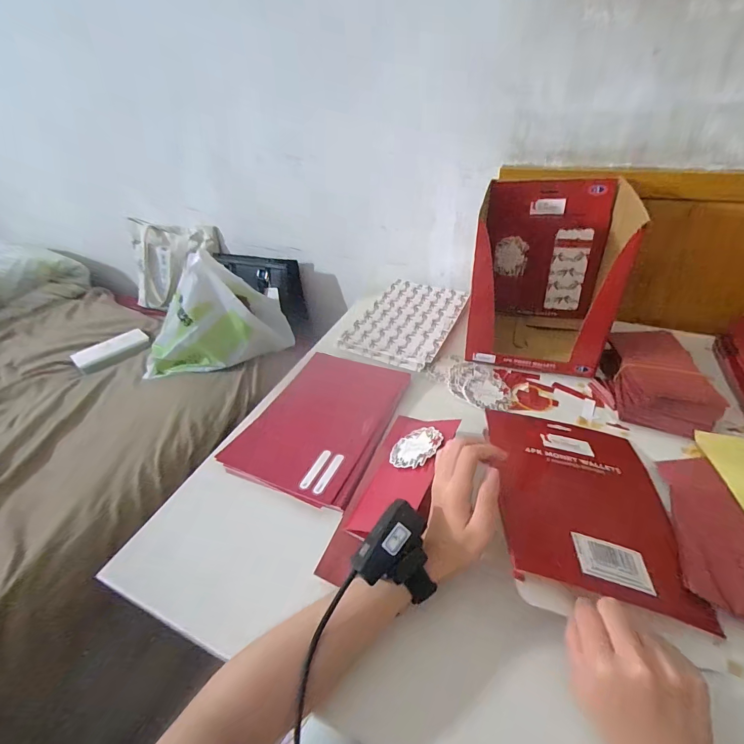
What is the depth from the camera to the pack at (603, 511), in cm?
41.7
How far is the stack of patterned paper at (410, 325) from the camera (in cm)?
75.4
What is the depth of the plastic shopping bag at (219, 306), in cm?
84.0
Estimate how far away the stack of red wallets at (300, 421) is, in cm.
57.0
